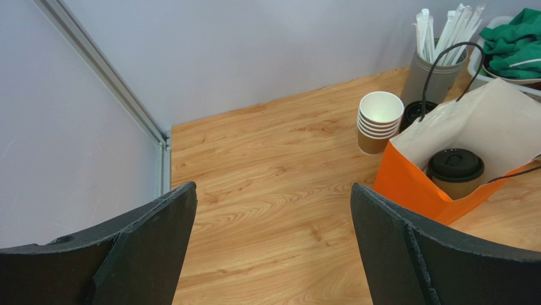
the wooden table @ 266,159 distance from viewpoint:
0.716 meters.
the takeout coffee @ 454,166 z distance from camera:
0.495 meters.
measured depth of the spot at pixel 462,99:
0.420 meters.
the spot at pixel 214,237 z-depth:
0.620 meters.
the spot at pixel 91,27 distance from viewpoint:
0.559 meters.
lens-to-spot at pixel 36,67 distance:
0.451 meters.
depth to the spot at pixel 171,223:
0.111 meters.
